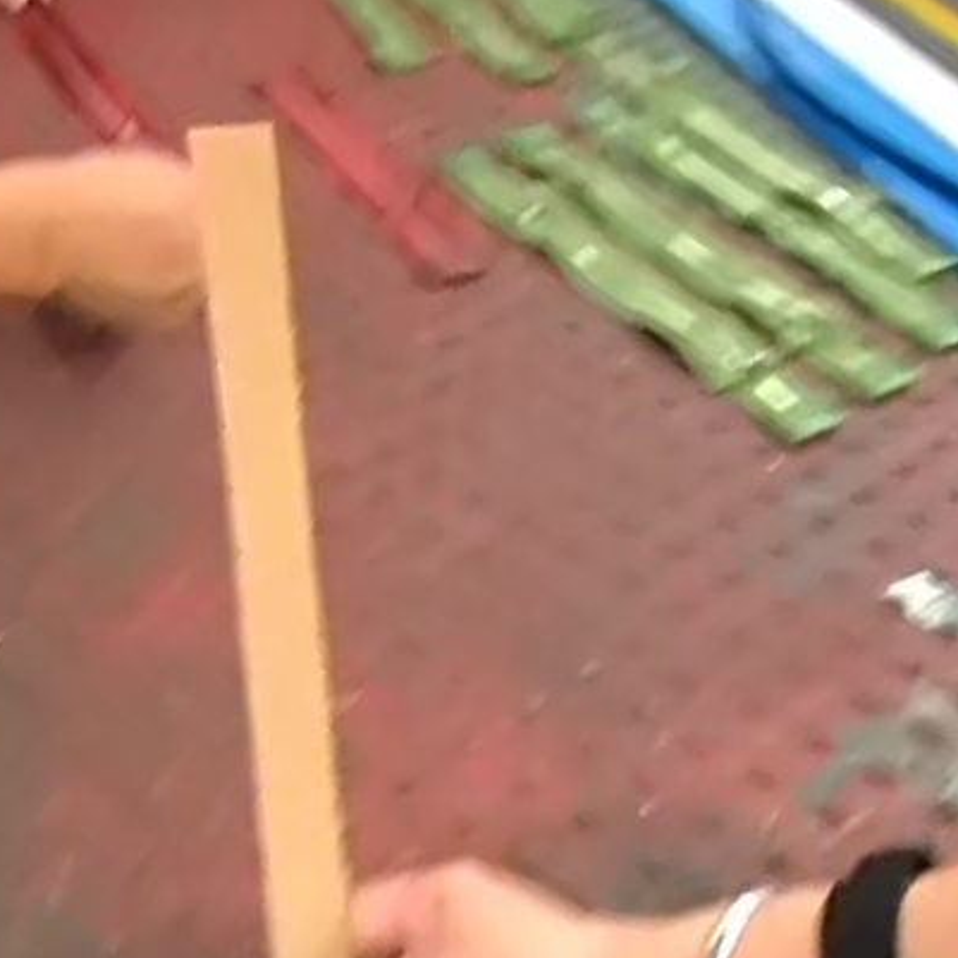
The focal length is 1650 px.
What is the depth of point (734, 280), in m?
0.960
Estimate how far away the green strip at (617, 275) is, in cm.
93.2
